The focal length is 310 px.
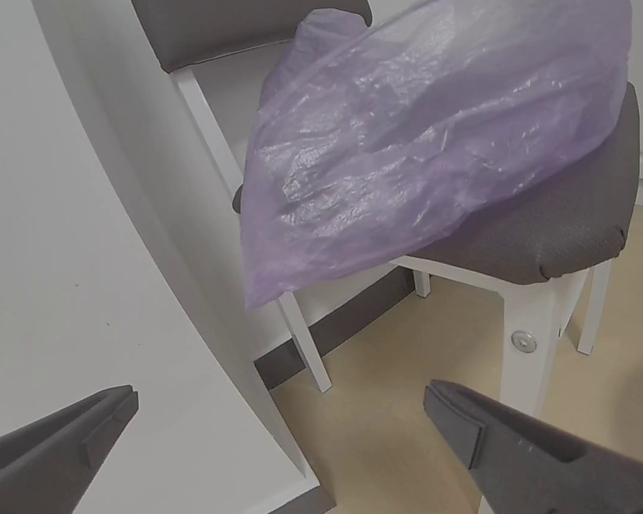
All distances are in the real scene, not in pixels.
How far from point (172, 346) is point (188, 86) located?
0.313 meters

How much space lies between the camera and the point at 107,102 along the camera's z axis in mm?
350

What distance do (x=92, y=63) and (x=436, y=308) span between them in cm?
79.7

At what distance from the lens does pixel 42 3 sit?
137 mm

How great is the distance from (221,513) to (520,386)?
1.178 ft

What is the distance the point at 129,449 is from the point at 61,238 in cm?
20.3

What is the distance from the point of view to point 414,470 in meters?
0.420

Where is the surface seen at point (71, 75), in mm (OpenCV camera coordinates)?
(-197, -146, 176)

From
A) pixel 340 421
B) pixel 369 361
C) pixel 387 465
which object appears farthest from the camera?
pixel 369 361

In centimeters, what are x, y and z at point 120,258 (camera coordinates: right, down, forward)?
(-13.8, 0.3, 18.9)

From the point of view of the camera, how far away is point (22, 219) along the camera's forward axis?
147 mm

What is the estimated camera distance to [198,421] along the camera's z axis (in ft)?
0.842

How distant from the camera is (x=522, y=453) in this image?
0.186ft

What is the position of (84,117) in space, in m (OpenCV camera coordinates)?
(-0.163, -0.097, 0.166)

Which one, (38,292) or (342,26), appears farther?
(342,26)

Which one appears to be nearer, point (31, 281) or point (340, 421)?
point (31, 281)

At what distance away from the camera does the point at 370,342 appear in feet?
2.209

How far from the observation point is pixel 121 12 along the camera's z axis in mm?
319

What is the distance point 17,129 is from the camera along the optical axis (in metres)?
0.130

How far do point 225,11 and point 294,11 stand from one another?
108 millimetres

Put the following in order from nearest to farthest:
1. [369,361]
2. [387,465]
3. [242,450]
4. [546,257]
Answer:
[546,257] < [242,450] < [387,465] < [369,361]

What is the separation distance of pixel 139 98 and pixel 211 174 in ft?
0.530

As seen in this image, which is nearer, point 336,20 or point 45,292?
point 45,292
